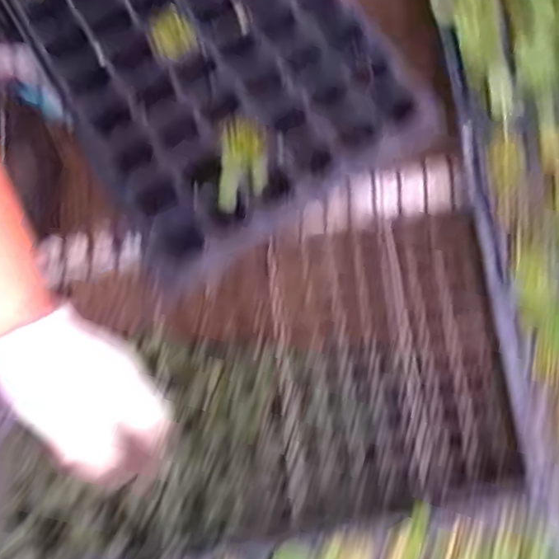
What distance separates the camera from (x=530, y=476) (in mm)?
476

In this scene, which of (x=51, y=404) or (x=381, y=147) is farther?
(x=381, y=147)

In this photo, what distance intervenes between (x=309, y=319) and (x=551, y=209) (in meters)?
0.226

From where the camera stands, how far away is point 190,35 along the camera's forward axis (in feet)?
1.713

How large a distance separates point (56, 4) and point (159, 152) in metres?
0.175

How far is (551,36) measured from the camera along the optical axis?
18.77 inches

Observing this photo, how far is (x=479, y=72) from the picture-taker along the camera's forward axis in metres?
0.498

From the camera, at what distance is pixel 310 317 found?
0.550 m

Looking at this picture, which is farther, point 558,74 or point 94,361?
point 558,74

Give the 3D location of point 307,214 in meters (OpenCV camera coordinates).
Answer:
(0.026, -0.062, 0.550)

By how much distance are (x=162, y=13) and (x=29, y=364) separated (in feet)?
1.034

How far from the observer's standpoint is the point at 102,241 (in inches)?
21.84

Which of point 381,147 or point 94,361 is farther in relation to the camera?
point 381,147

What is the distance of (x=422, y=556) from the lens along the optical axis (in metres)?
0.465

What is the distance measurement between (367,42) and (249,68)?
0.356 ft

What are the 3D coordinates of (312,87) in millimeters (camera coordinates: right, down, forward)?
(29, -169, 512)

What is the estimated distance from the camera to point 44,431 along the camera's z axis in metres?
0.412

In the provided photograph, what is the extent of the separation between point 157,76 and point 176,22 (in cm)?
5.3

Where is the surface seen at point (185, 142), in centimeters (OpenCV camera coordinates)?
(-7.8, -11.9, 50.9)

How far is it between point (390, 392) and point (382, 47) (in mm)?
301

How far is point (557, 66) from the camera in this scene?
0.477 meters
